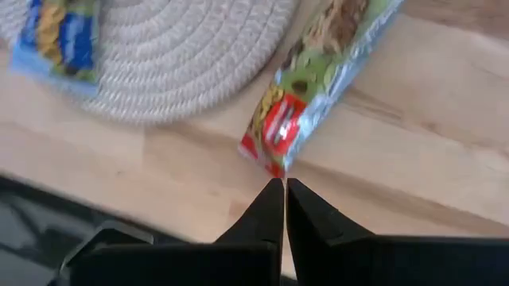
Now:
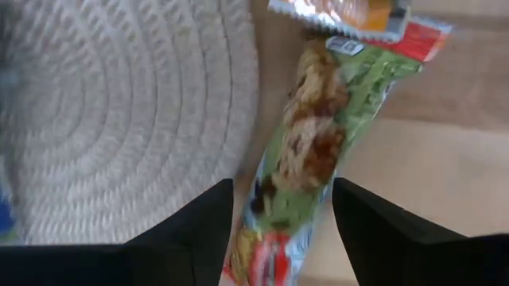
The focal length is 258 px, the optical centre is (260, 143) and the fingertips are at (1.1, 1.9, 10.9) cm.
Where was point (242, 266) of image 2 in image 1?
[260, 117]
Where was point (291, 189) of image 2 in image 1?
[315, 48]
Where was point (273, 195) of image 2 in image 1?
[300, 51]
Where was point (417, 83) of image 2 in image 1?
out of view
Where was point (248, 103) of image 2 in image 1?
out of view
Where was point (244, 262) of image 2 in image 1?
[263, 113]
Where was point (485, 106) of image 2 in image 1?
out of view
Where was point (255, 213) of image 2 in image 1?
[283, 69]
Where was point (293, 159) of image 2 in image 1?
[322, 21]
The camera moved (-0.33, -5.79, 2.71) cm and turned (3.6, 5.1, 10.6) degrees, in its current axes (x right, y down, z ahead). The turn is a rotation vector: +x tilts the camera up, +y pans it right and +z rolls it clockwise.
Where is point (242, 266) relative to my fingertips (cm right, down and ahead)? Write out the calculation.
Same point in image 1: (260, 117)
Lens distortion: small
Without the rotation = (260, 117) rotated by (-3.6, -5.1, -10.6) degrees = (234, 136)
Parallax in y = 136 - 266 = -130 px
Pixels from centre = 136 - 143 = -7 px
Depth = (focal length × move down - pixels from centre × move ahead) / parallax = (258 × (-5.79) - (-7) × 2.71) / (-130) = (-1493.82 - (-18.97)) / (-130) = -1474.85 / (-130) = 11.3 cm
Right of the camera = (x - centre x) × depth / focal length = (242 - 260) × 11.3 / 258 = -0.8 cm
Down from the camera = (y - centre y) × depth / focal length = (266 - 143) × 11.3 / 258 = 5.4 cm
From the fingertips = (right, down, depth) - fingertips = (-0.8, 5.4, 11.3) - (1.1, 1.9, 10.9) = (-1.9, 3.5, 0.4) cm
Between the fingers? no
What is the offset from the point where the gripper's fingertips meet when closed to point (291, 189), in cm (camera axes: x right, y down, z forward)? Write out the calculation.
Same point in image 1: (315, 48)
Lens distortion: small
Without the rotation = (315, 48) rotated by (-3.6, -5.1, -10.6) degrees = (274, 61)
Parallax in y = 61 - 189 = -128 px
Pixels from centre = 61 - 143 = -82 px
Depth = (focal length × move down - pixels from centre × move ahead) / parallax = (258 × (-5.79) - (-82) × 2.71) / (-128) = (-1493.82 - (-222.22)) / (-128) = -1271.6 / (-128) = 9.9 cm
Right of the camera = (x - centre x) × depth / focal length = (291 - 260) × 9.9 / 258 = 1.2 cm
Down from the camera = (y - centre y) × depth / focal length = (189 - 143) × 9.9 / 258 = 1.8 cm
From the fingertips = (right, down, depth) - fingertips = (1.2, 1.8, 9.9) - (1.1, 1.9, 10.9) = (0.1, -0.1, -1.0) cm
Between the fingers? yes
